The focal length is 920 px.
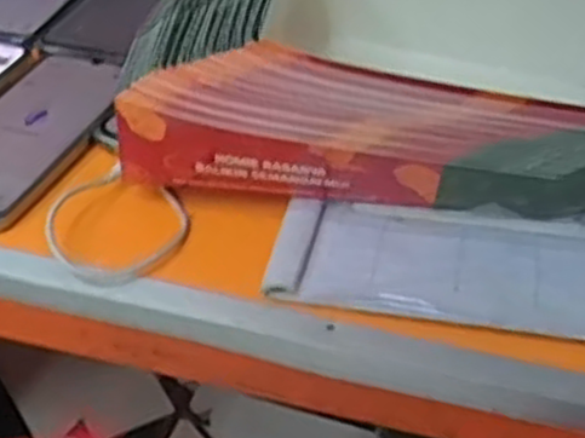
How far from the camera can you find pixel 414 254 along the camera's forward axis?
0.48 metres

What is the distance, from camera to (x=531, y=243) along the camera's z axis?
48.2 centimetres

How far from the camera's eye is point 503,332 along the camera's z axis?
17.24 inches

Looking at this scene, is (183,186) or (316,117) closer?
(316,117)

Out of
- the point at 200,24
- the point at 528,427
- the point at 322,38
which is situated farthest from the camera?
the point at 322,38

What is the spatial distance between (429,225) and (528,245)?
5.3 cm

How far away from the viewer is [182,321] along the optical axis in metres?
0.46

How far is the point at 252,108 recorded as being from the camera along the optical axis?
1.458 ft

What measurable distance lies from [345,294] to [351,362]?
0.04 m

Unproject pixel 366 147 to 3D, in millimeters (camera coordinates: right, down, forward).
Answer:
(36, -35, 444)

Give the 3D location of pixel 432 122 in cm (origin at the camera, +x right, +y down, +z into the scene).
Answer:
(6.6, -4.5, 42.8)

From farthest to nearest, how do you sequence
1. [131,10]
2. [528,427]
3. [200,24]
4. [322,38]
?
1. [131,10]
2. [322,38]
3. [200,24]
4. [528,427]

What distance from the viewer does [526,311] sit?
442mm

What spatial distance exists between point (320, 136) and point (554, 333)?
14.5cm

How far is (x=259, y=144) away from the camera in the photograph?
0.46 m

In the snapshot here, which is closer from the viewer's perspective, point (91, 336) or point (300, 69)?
point (300, 69)

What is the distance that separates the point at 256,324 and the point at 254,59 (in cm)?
12.8

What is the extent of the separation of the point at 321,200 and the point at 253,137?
6.3 centimetres

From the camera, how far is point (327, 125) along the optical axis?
441 millimetres

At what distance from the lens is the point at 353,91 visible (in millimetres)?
429

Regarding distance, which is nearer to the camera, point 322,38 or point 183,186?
point 183,186

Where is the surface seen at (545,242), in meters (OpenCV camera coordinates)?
(0.133, 0.012, 0.482)

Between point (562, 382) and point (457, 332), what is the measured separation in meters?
0.05
